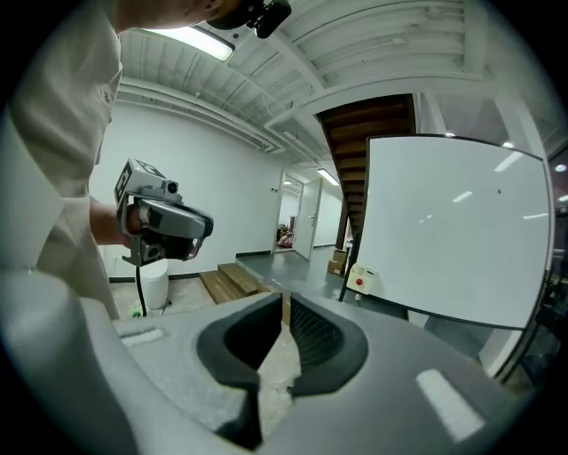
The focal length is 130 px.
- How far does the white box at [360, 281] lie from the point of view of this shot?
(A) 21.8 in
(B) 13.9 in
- (A) 21.8 in
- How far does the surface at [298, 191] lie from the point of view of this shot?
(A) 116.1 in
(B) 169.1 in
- (B) 169.1 in
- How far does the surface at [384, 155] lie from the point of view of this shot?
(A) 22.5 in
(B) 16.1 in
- (A) 22.5 in
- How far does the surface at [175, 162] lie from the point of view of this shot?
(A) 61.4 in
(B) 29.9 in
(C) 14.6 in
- (A) 61.4 in
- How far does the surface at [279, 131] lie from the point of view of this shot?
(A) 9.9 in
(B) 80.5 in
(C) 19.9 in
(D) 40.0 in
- (B) 80.5 in
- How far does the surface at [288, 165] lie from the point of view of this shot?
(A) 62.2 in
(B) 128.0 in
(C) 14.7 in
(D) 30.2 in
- (B) 128.0 in
